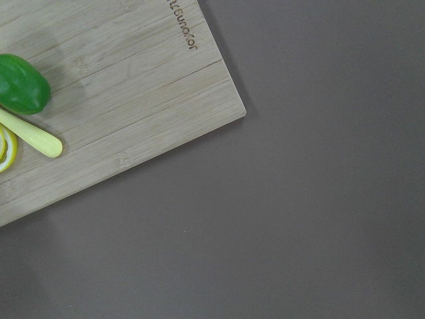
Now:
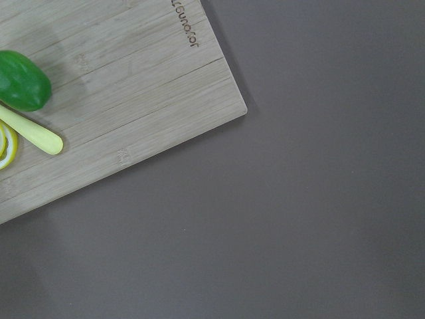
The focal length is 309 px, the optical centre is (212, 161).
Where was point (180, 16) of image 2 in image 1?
[179, 19]
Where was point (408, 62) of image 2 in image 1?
[406, 64]
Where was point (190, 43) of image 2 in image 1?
[189, 46]
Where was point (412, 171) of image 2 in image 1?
[410, 172]
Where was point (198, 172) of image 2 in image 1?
[198, 174]
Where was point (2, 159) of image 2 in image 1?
[2, 162]
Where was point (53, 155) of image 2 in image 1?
[53, 158]
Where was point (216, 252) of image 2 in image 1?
[216, 254]
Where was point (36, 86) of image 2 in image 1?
[36, 90]
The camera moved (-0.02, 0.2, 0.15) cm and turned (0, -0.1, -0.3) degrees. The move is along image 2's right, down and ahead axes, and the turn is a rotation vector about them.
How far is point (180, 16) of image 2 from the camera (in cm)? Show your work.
Same point in image 1: (179, 19)
Lens distortion: small
Corrected for the turn = (179, 19) rotated by (0, 0.1, 0.3) degrees = (180, 19)
Parallax in y = 19 - 16 = 3 px, too small to triangulate
Estimated depth ≈ 31.9 cm
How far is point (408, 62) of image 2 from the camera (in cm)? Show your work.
Same point in image 1: (406, 64)
Lens distortion: small
Corrected for the turn = (406, 64) rotated by (0, 0.1, 0.3) degrees = (407, 65)
Parallax in y = 65 - 62 = 3 px, too small to triangulate
Estimated depth ≈ 33.2 cm
